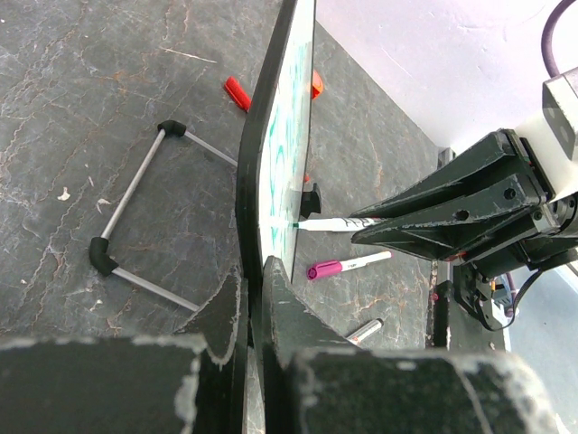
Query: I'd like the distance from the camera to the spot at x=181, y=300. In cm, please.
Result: 26.6
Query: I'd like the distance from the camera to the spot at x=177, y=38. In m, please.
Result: 0.411
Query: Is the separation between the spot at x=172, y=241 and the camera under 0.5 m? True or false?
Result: True
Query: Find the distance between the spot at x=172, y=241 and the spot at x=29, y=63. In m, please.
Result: 0.171
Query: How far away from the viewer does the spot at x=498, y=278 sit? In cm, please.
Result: 60.4
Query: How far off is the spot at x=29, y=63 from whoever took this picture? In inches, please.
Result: 10.9
